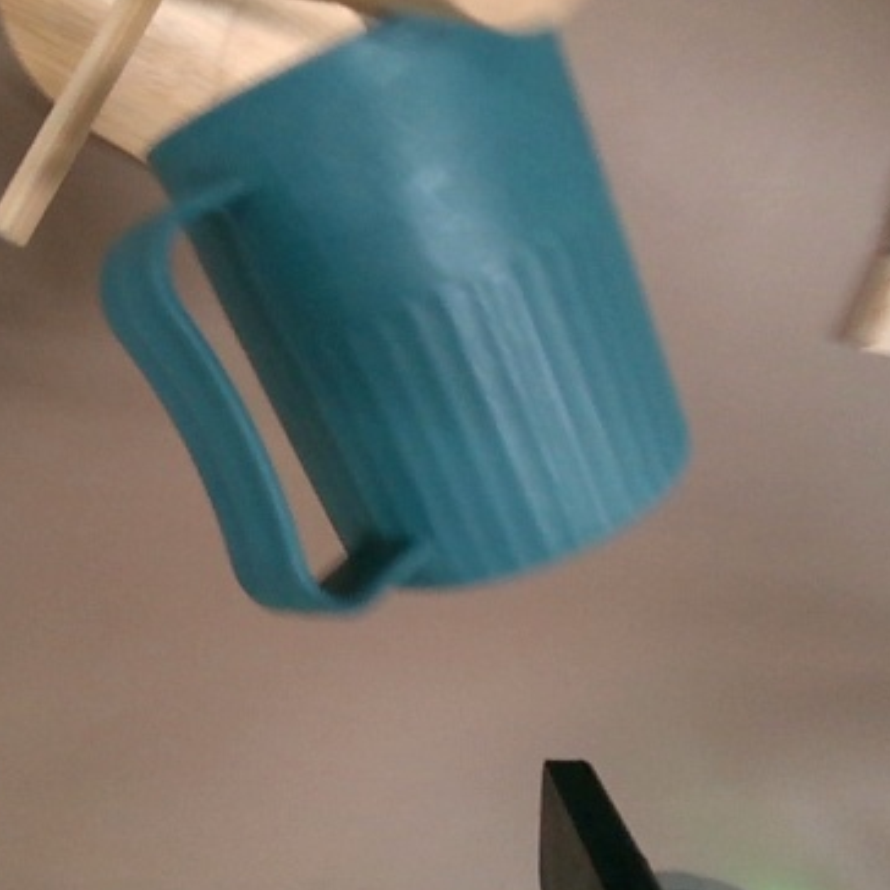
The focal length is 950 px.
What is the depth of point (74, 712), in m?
0.501
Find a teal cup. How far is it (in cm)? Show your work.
Location: (397, 213)
Endpoints: (294, 67), (471, 583)
Apparent size = sqrt((471 - 294)^2 + (583 - 67)^2) = 546 px
Physical size: about 9.4 cm
Distance = focal length * physical size / apparent size = 950 * 9.4 / 546 = 16.4 cm
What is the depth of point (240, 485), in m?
0.161
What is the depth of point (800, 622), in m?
0.731
